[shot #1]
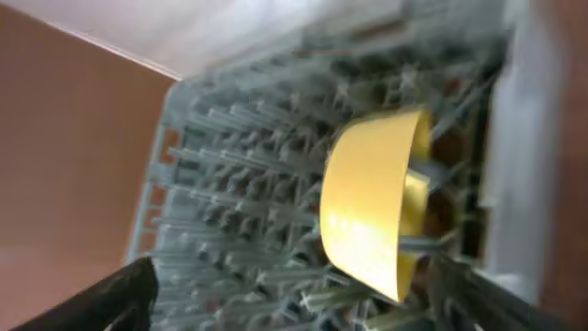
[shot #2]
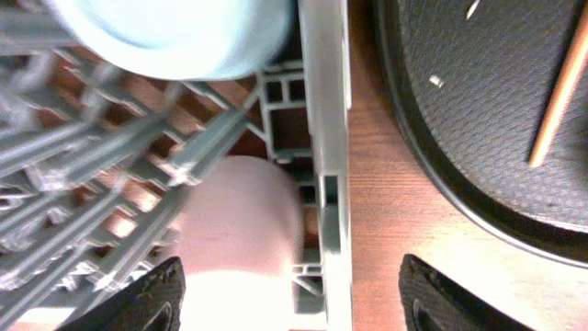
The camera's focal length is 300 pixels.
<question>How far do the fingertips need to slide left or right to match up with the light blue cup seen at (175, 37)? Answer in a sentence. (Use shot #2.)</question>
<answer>Measured sideways from the fingers, the position of the light blue cup seen at (175, 37) is 0.031 meters to the left.</answer>
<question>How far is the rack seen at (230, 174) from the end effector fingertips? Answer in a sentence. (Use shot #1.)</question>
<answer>Measured from the fingertips, the rack seen at (230, 174) is 0.376 meters away.</answer>
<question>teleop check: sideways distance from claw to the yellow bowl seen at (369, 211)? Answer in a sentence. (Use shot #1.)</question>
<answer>The left/right gap between the gripper fingers and the yellow bowl seen at (369, 211) measures 0.041 meters to the right.</answer>
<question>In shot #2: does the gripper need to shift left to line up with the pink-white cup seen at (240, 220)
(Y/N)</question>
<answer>Y.</answer>
